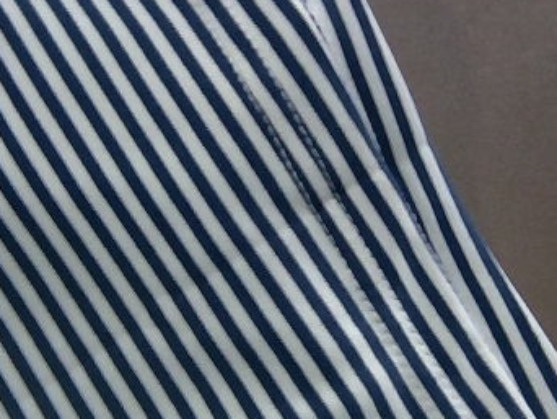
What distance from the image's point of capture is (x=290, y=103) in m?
0.177

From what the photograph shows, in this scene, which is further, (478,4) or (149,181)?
(478,4)

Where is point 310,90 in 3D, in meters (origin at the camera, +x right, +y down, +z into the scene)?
(0.007, -0.028, 0.177)

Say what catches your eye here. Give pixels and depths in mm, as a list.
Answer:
- shirt (357,286): 170 mm

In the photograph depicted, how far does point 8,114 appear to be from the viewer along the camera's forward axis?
17.4 centimetres

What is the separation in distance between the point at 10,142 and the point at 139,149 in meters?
0.030

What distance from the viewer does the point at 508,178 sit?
0.187m

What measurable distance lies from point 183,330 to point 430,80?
0.289 feet

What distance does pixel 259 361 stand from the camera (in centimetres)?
16.5

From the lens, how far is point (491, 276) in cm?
17.8

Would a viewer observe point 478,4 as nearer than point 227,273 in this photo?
No

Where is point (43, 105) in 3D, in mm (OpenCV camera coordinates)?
(-55, -24, 175)

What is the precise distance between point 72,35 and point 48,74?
0.036 ft

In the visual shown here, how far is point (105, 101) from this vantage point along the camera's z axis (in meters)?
0.176

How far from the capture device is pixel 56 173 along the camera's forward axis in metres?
0.172

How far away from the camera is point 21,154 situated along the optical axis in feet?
0.566

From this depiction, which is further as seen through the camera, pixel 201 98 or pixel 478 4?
pixel 478 4

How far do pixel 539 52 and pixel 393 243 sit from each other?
67 mm
